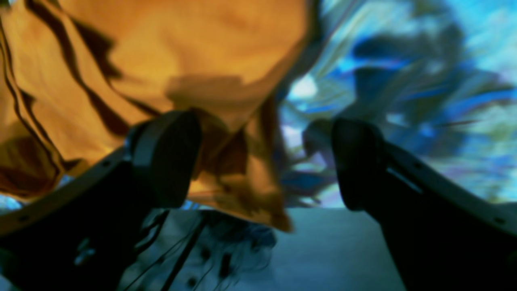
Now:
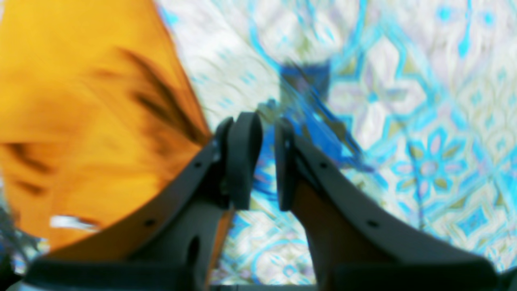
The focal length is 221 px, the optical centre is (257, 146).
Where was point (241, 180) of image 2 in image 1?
on the gripper
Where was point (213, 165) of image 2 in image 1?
on the gripper
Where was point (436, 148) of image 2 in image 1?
out of view
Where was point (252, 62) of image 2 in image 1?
out of view
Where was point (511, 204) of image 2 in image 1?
out of view
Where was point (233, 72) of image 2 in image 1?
out of view
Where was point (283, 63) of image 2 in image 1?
out of view
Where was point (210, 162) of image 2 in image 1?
on the gripper
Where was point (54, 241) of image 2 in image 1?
out of view
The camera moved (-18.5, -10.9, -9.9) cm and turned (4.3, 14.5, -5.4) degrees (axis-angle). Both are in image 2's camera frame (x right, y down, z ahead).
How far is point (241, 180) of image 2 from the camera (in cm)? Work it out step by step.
In image 1: it moves with the camera, so can't triangulate
Estimated depth: about 8.9 cm
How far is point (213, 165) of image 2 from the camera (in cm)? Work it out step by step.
In image 1: it moves with the camera, so can't triangulate
Estimated depth: about 8.7 cm
